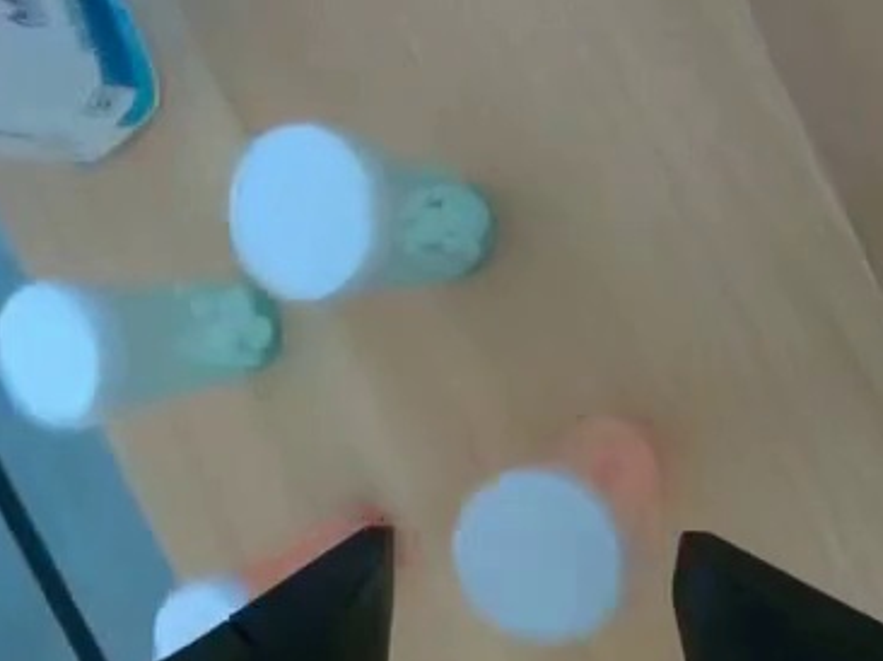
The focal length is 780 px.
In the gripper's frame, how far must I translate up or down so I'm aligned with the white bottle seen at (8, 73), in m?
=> Up 0.070 metres
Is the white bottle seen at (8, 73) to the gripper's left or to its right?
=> Left
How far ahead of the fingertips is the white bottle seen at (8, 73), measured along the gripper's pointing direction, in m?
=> 0.077 metres
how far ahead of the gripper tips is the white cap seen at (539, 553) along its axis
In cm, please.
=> 0.7 centimetres
